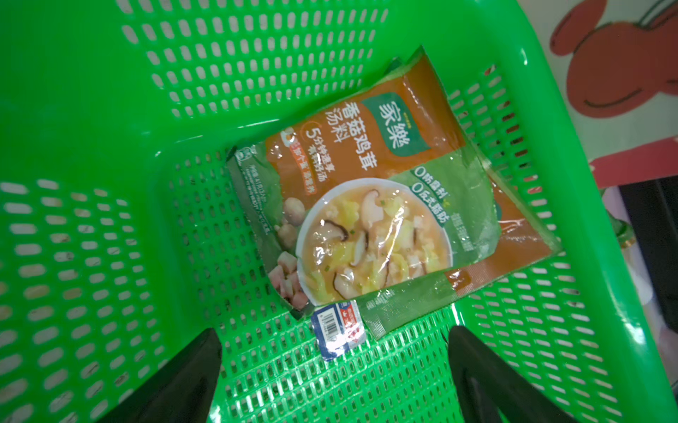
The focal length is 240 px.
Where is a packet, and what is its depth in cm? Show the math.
Location: (363, 190)
Opposite edges: (260, 252), (469, 145)
Apparent size = sqrt((469 - 260)**2 + (252 - 145)**2) = 235 px
True size ~ 14.7 cm
Distance from the camera = focal length * true size / apparent size = 240 * 14.7 / 235 = 15.0 cm
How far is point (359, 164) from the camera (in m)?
0.154
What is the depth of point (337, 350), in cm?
16.9
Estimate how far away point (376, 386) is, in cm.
17.5
